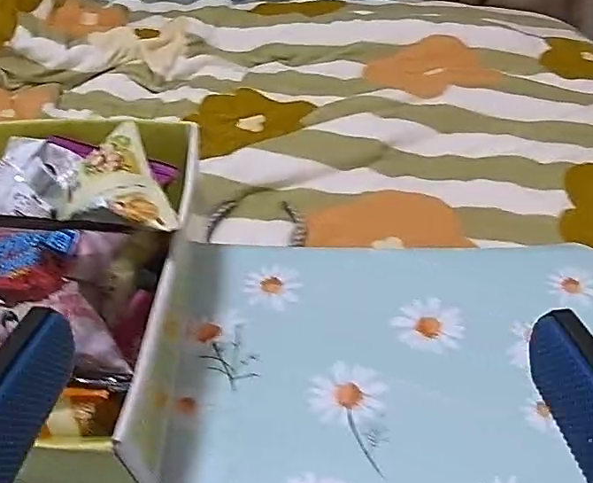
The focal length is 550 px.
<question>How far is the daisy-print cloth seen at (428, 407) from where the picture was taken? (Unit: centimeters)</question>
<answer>43.3</answer>
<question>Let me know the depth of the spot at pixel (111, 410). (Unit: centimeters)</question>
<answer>32.3</answer>
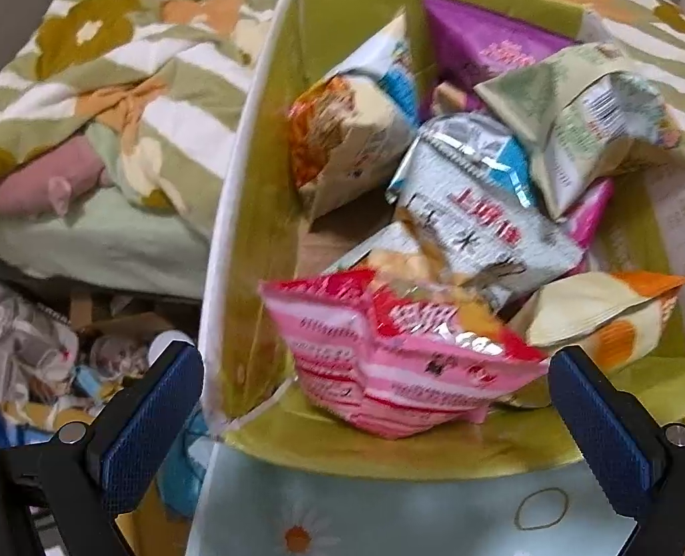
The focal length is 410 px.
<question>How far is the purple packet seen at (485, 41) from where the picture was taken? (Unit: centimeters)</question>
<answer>25.2</answer>
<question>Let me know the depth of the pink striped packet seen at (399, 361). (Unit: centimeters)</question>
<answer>15.3</answer>
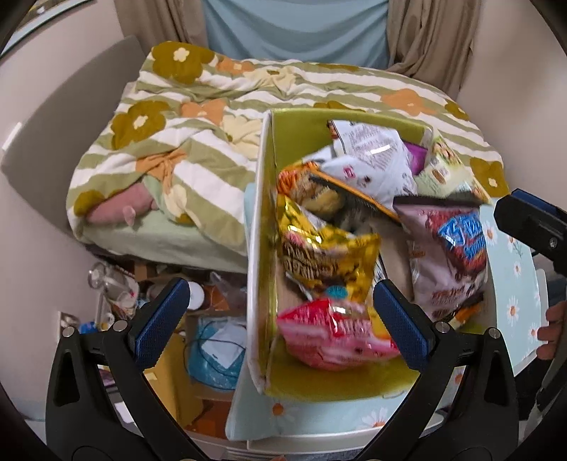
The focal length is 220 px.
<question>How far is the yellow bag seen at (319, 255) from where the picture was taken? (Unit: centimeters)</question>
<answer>20.4</answer>
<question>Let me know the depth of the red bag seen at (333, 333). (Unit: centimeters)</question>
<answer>16.0</answer>
